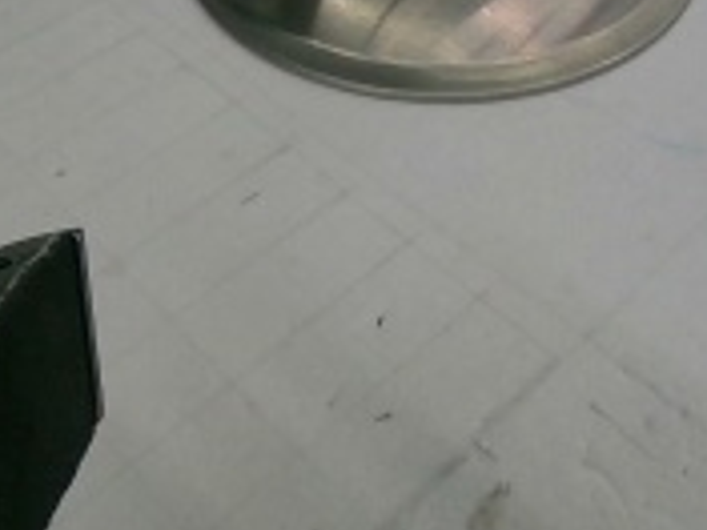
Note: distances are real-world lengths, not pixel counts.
The distance separating the point at (62, 78) and the point at (476, 523) is roughly 14.5 centimetres.
Seen from the camera, the point at (210, 407) lies at a depth of 16.0 centimetres.
The distance between the lens and the point at (476, 523) is 14.6 centimetres.
Measured from the camera, the point at (255, 102) is 20.8 centimetres away.
Relative to the camera, the point at (488, 419) sits at a depth of 15.8 centimetres.
